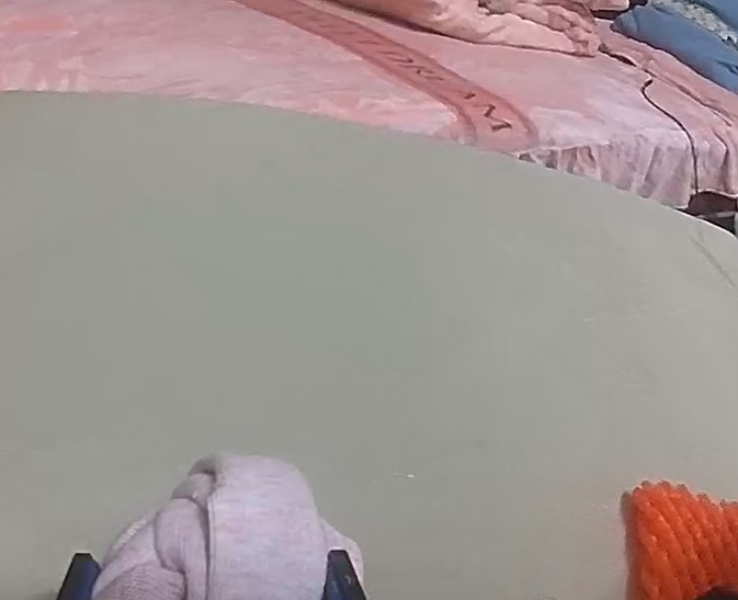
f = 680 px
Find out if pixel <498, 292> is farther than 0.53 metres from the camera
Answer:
no
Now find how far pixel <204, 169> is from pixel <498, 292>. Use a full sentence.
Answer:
The estimated distance from pixel <204, 169> to pixel <498, 292> is 0.152 metres.
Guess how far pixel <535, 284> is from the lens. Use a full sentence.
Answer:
Seen from the camera, pixel <535, 284> lies at a depth of 0.306 metres.
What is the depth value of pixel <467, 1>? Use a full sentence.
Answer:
The distance from the camera to pixel <467, 1> is 1.079 metres.
